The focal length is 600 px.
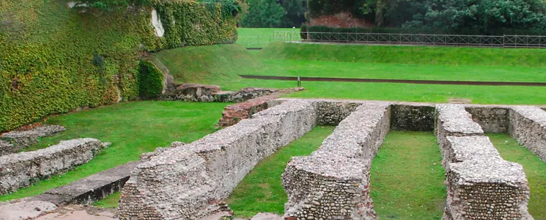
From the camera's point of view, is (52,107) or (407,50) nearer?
(52,107)

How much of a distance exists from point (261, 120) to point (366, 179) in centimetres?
676

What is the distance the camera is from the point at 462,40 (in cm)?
4470

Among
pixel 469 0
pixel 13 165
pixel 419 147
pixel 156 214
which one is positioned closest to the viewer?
pixel 156 214

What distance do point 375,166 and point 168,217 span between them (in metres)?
6.64

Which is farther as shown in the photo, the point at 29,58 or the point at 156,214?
the point at 29,58

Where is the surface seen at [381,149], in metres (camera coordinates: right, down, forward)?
(3.23, 1.17, 17.65)

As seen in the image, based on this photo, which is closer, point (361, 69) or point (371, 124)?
point (371, 124)

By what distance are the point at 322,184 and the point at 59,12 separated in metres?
16.3

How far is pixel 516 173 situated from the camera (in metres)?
9.46

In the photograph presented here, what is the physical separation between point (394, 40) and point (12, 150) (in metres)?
33.8

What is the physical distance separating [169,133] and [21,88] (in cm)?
499

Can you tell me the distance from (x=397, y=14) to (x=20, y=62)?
34.6 m

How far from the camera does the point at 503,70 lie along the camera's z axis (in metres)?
35.2

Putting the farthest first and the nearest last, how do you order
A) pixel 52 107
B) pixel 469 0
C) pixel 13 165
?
pixel 469 0 → pixel 52 107 → pixel 13 165

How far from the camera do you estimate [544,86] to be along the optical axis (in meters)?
26.6

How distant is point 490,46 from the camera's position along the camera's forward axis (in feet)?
143

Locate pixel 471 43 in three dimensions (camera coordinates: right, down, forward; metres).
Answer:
(15.03, -5.03, 44.27)

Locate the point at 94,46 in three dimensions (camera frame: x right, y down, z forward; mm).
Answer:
(-6997, -2514, 24483)

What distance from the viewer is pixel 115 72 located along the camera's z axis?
25882mm

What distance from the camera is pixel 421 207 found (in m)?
11.9

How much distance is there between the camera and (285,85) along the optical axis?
1089 inches

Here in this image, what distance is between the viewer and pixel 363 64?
39.5 m
